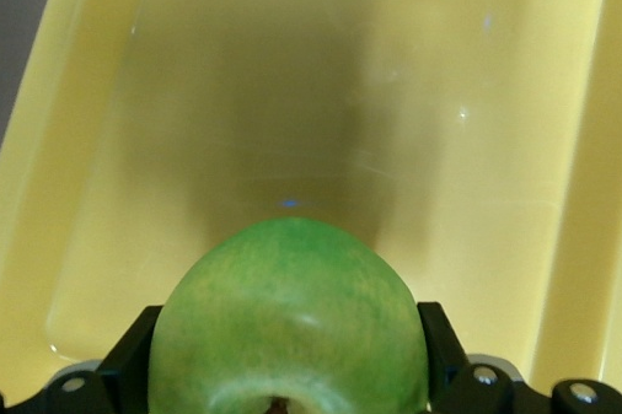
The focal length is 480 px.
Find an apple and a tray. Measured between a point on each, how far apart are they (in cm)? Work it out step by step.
Apple: pixel (288, 335), depth ≈ 11.6 cm
Tray: pixel (271, 41), depth ≈ 22.2 cm
Gap in the image plane ≈ 9.6 cm
Depth gap = 22.2 - 11.6 = 10.6 cm
Straight-line distance = sqrt(gap in the image plane^2 + depth gap^2) = sqrt(9.6^2 + 10.6^2) = 14.3 cm
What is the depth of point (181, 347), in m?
0.120
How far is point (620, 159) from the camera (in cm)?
20.3
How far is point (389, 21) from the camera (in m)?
0.226
